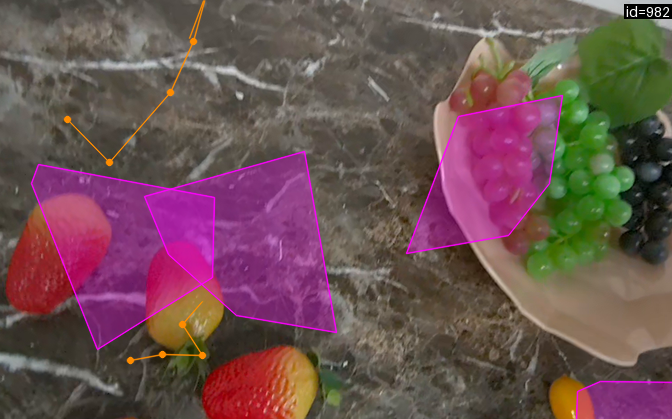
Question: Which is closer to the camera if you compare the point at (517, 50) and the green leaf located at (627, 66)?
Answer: green leaf located at (627, 66)

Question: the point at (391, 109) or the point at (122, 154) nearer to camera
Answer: point at (122, 154)

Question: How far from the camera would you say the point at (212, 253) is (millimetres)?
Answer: 300

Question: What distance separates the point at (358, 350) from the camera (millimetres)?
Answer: 301

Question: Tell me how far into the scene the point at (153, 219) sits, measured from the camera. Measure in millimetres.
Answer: 299

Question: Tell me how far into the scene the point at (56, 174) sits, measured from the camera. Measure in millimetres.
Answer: 293

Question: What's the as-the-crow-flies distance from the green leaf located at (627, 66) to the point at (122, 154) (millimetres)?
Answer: 367

